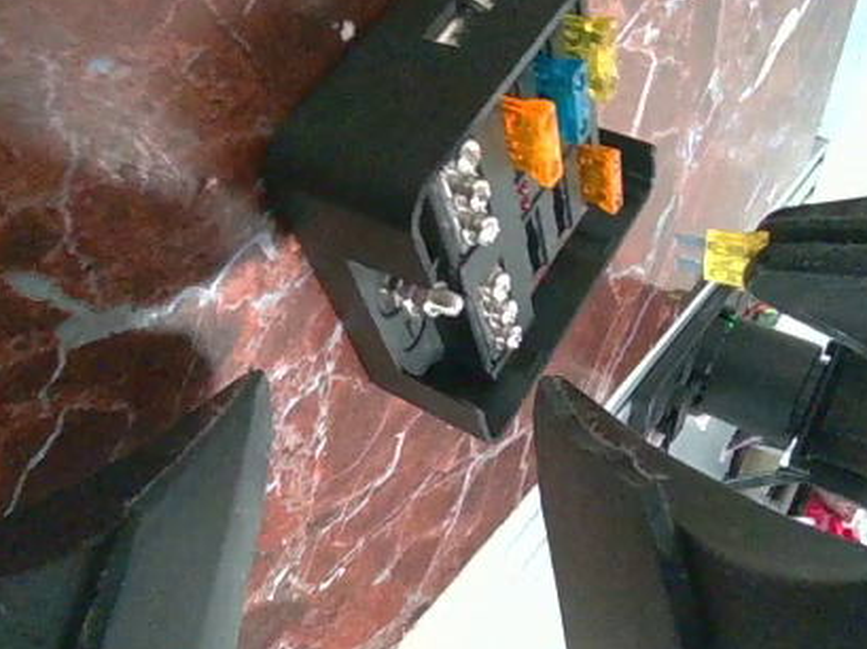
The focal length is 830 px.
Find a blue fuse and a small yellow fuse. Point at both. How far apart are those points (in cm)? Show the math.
Blue fuse: pixel (560, 77), depth ≈ 15.6 cm
Small yellow fuse: pixel (730, 249), depth ≈ 17.2 cm
Offset across the image ≈ 5.0 cm
Depth offset = 17.2 − 15.6 = 1.6 cm
Straight-line distance = √(offset across the image² + depth offset²) = √(5.0² + 1.6²) = 5.2 cm
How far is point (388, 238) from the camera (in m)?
0.131
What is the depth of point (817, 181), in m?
0.710
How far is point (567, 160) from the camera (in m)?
0.185
